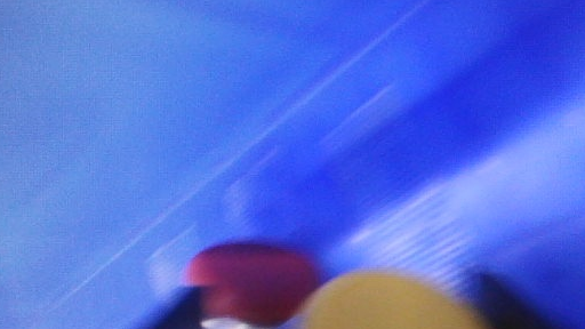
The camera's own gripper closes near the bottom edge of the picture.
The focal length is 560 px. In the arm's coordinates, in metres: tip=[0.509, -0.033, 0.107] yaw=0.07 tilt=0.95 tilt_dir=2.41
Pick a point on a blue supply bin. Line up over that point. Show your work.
Blue supply bin: pixel (438, 94)
Where the gripper would land: (343, 321)
Gap right in the image ≈ 0.005 m
Gap up in the image ≈ 0.059 m
Image right, in the arm's axes = (cos(yaw), sin(yaw)) = (cos(0.07), sin(0.07)) = (0.998, 0.070)
Image up, in the arm's axes = (-sin(yaw), cos(yaw)) = (-0.070, 0.998)
Move = gap right * image right + gap up * image up = 0.005 * (0.998, 0.070) + 0.059 * (-0.070, 0.998) = (0.001, 0.059) m
Goal = tip + move = (0.509, -0.033) + (0.001, 0.059) = (0.510, 0.026) m
Distance to move = sqrt(0.001^2 + 0.059^2) = 0.059 m
Lined up to begin with (within 0.02 m)? 0.059 >= 0.02, so no
